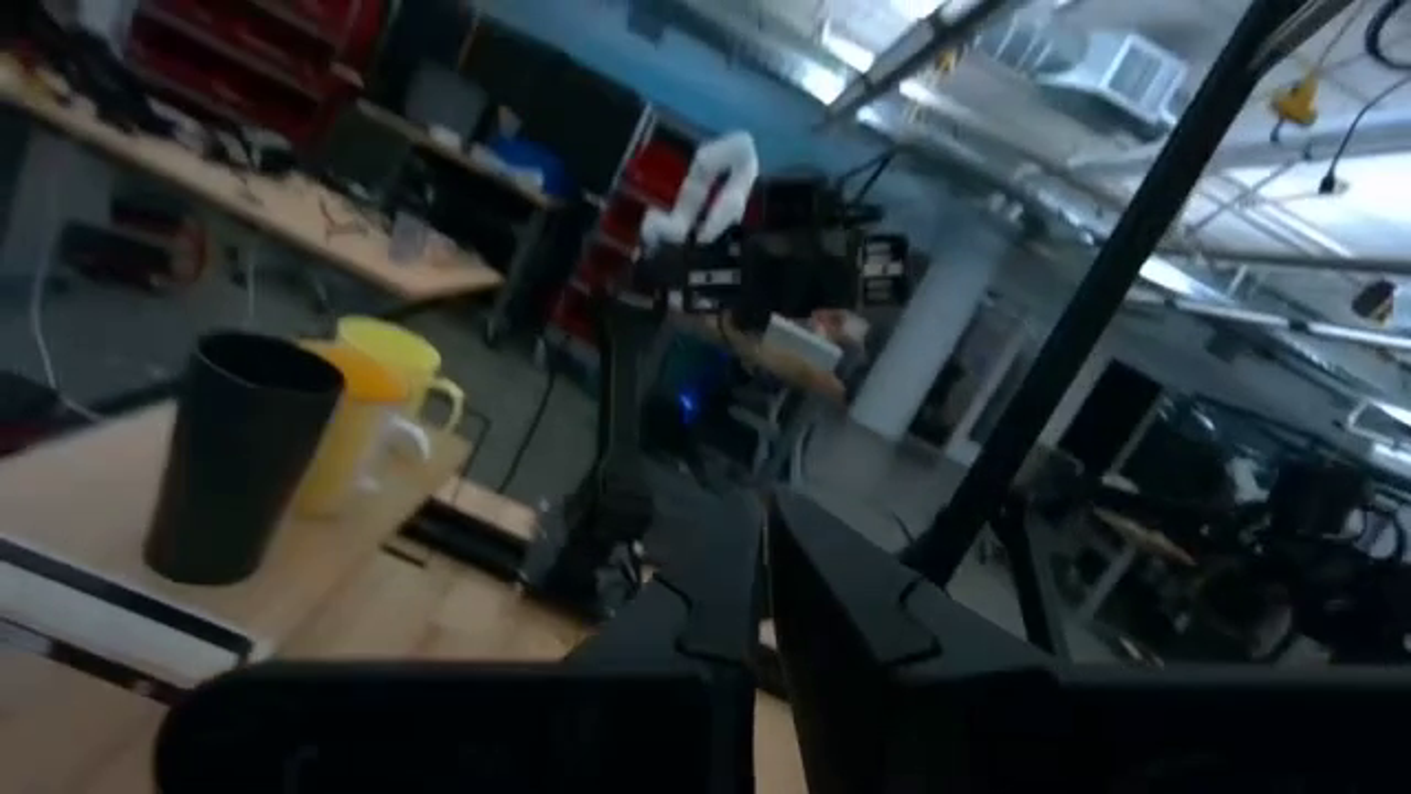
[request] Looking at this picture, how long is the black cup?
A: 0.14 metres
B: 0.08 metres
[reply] A
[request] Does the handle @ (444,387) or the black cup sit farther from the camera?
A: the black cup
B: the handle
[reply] B
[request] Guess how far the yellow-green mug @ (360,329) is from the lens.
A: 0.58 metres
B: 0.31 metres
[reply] A
